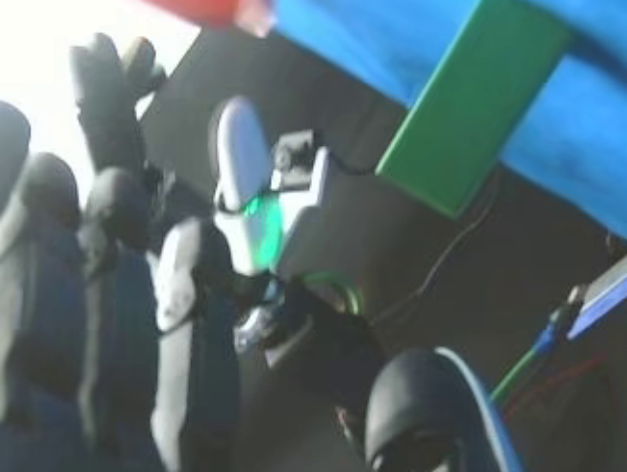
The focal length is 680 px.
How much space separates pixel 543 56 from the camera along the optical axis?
7.59 inches

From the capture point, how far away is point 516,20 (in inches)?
7.57

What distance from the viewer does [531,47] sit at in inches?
7.58

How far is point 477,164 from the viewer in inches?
7.80

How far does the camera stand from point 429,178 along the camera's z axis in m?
0.200

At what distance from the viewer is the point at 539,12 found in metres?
0.191
